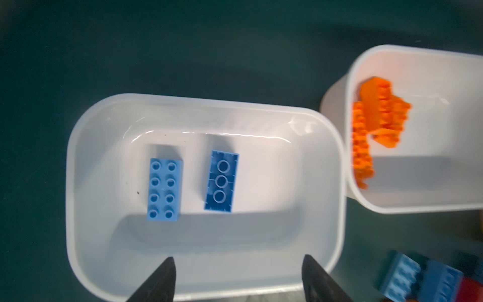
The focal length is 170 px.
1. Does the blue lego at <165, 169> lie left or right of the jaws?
Confirmed: left.
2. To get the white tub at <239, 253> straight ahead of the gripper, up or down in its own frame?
To aim directly at the white tub at <239, 253>, the end effector must shift, in its own frame, down.
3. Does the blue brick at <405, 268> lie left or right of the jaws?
Confirmed: right.
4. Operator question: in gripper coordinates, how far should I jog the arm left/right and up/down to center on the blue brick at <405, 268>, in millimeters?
The gripper should go 242 millimeters to the right and 153 millimeters down.
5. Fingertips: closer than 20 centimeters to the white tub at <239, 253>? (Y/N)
Y
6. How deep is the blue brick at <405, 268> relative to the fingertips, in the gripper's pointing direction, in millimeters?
89 millimeters ahead.
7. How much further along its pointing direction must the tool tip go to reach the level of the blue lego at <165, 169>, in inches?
3.8 inches in the pointing direction.
